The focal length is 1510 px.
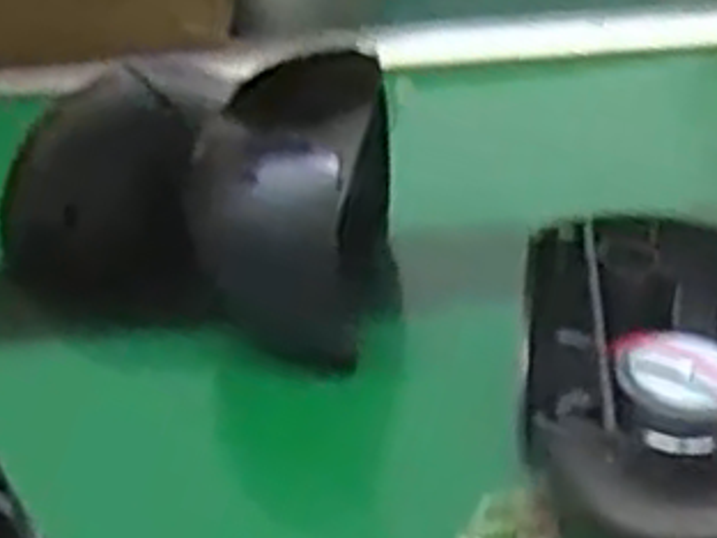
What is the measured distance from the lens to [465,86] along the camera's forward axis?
0.933 m

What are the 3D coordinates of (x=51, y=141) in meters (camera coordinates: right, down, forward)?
(-0.125, -0.053, 0.649)

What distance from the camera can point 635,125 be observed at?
0.920m

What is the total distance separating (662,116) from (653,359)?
492mm

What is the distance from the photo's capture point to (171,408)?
0.627 m

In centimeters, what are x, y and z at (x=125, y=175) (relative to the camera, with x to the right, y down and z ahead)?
(-9.1, -3.7, 62.1)

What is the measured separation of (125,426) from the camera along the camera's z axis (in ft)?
2.034

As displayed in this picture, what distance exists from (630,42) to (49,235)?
35.5cm

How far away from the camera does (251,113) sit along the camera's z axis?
59.8cm

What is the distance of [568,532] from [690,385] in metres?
0.063

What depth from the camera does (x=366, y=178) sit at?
61.4 cm

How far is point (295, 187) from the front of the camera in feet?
1.744

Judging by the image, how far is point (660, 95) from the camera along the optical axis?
94.7cm

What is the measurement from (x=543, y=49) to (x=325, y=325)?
13.86 inches

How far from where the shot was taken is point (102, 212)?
0.620 metres

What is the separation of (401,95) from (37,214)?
31.6 centimetres

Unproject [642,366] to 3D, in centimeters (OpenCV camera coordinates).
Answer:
(8.7, 3.0, 46.0)
